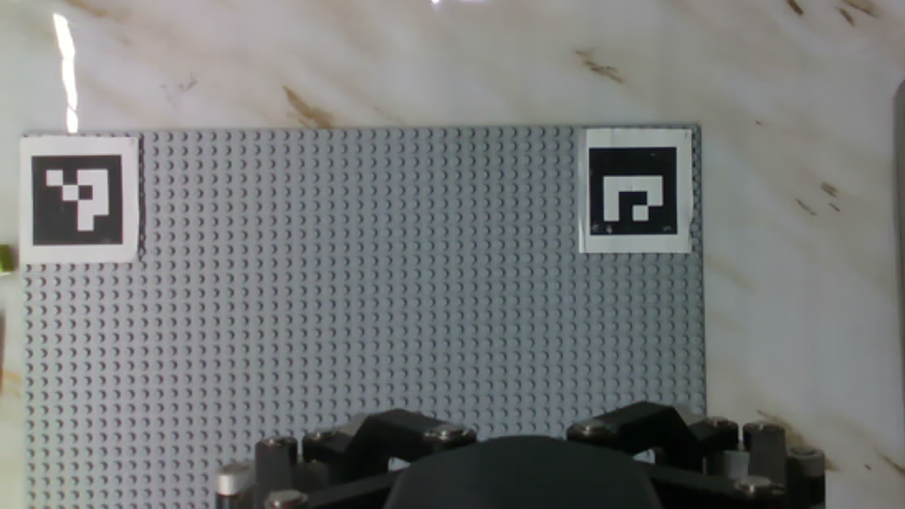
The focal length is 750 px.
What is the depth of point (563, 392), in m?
0.422
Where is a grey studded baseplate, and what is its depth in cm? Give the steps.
Pixel: (361, 278)
Edge pixels: (27, 321), (702, 312)
Size in pixels = √((702 − 27)² + (321 − 312)²) = 675 px
Real size ≈ 37.8 cm
Depth = focal length × real size / size in pixels = 750 × 37.8 / 675 = 42.0 cm
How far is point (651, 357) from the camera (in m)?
0.422
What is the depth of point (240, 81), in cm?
42.3
